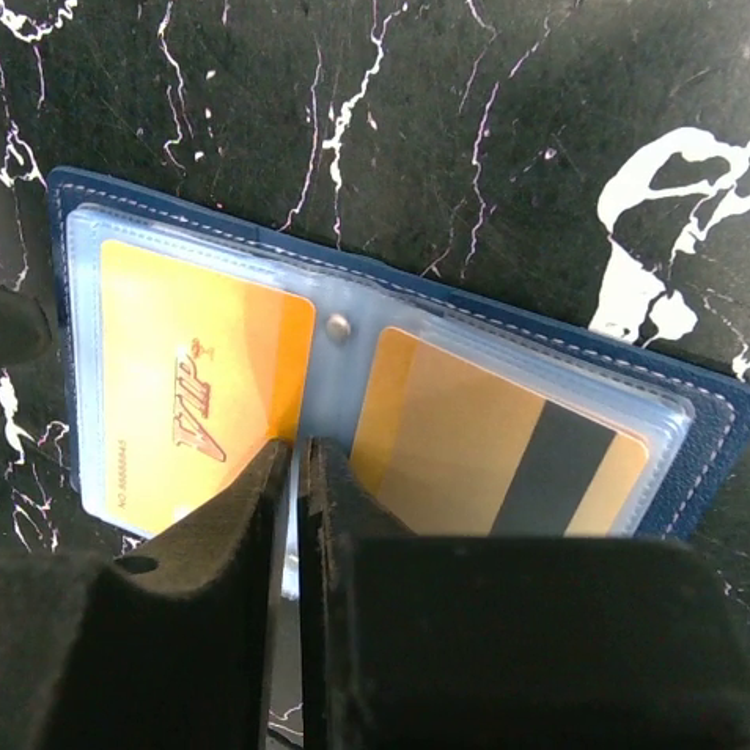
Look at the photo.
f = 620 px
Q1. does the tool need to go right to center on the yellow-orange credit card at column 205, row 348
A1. No.

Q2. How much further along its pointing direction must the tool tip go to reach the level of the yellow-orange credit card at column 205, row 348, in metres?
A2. 0.017 m.

